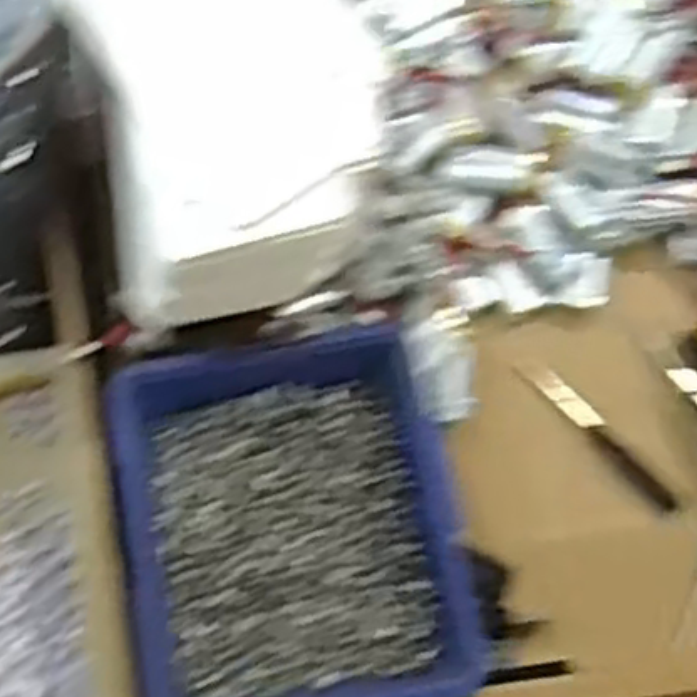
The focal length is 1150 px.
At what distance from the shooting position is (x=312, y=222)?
1.367ft

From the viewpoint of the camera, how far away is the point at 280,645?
460 millimetres

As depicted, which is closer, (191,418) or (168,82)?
(168,82)

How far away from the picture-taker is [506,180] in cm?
52.0

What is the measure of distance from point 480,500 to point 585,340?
0.288 feet

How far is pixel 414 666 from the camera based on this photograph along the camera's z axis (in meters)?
0.45

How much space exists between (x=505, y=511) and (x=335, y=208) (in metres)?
0.16

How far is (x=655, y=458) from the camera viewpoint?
517mm

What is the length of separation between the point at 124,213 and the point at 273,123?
69mm

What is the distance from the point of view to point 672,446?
1.702 ft

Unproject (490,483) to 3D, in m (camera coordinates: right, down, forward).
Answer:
(0.059, 0.056, 0.510)

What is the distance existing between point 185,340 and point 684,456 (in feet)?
0.72

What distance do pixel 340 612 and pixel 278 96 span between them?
20.2cm

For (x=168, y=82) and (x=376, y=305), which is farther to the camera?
(x=376, y=305)

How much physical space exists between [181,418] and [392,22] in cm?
20.6

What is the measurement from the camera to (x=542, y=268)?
52.7cm

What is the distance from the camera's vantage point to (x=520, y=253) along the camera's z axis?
52.5 centimetres

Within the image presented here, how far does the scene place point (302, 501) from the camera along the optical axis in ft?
1.56

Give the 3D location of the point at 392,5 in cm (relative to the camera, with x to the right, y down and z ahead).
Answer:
(2.1, -16.3, 53.8)

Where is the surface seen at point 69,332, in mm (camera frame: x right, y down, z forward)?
(-116, -7, 475)
